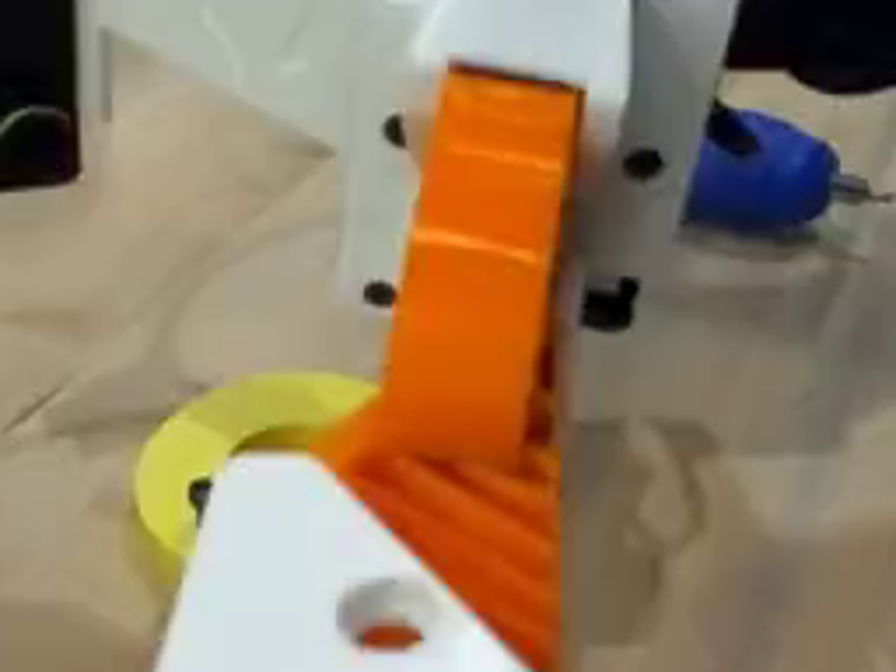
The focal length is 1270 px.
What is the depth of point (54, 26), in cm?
30.3
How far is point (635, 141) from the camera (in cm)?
24.0
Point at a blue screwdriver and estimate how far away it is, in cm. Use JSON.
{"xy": [775, 183], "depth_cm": 50.6}
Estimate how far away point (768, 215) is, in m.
0.515
